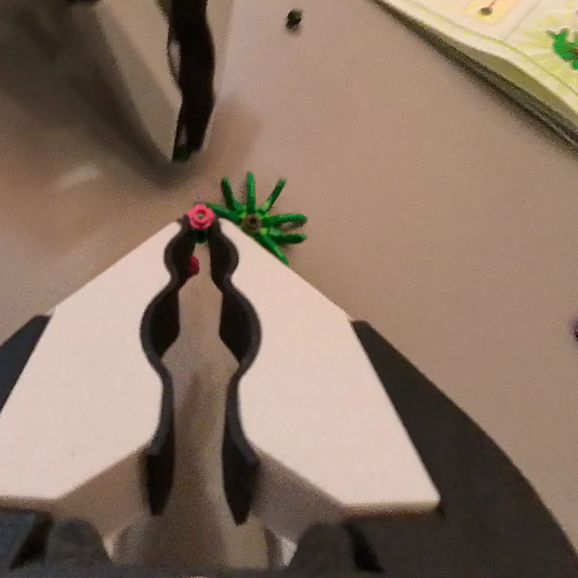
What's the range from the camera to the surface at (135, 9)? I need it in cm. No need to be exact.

Somewhere near 14 cm.

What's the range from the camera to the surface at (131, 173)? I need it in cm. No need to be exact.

Somewhere near 20 cm.

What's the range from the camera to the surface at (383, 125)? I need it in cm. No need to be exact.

Somewhere near 23 cm.

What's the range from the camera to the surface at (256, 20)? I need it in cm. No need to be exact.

Somewhere near 23 cm.

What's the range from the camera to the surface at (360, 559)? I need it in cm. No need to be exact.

Somewhere near 6 cm.

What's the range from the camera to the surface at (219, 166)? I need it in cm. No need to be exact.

Somewhere near 21 cm.

